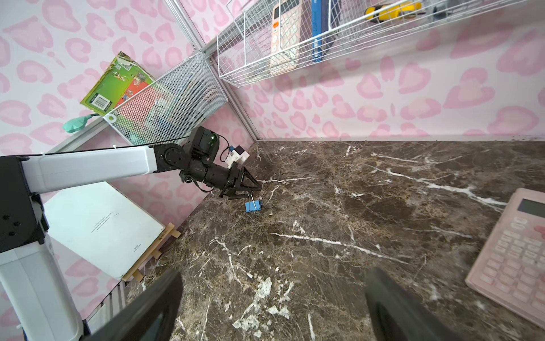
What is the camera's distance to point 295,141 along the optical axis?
0.726m

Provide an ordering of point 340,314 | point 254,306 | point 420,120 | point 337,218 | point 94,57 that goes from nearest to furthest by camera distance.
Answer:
point 340,314
point 254,306
point 337,218
point 420,120
point 94,57

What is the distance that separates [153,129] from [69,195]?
0.272 meters

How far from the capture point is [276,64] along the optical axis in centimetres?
42.8

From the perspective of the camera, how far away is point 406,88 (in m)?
0.422

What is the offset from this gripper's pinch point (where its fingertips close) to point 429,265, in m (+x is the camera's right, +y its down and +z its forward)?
(0.234, 0.078, 0.185)

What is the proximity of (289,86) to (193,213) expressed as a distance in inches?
21.76

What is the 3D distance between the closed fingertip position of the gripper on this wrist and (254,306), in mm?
337

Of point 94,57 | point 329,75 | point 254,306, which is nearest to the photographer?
point 254,306

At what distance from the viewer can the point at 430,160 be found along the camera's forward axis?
1.290 feet

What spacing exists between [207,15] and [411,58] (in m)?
0.605

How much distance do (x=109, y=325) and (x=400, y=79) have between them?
0.544 m

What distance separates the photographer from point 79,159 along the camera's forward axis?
32.2cm

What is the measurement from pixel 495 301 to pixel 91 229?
2.726ft

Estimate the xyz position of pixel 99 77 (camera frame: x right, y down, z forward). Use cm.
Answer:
(-51.1, -26.0, 56.9)

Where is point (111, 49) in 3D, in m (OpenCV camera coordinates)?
(-0.484, -0.344, 0.578)

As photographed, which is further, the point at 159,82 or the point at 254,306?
the point at 159,82

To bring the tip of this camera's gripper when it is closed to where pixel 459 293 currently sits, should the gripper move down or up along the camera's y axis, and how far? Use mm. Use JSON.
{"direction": "down", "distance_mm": 97}

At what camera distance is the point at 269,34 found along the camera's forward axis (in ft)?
1.635

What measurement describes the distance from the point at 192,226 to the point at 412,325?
2.294ft

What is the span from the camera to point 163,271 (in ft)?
1.911

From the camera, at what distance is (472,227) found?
285mm

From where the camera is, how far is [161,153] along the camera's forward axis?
411mm

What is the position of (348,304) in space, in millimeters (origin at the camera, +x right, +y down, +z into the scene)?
(121, 194, 297)

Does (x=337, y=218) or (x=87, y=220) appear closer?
(x=337, y=218)

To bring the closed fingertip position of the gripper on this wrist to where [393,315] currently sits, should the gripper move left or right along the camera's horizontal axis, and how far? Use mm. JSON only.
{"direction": "right", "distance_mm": 47}
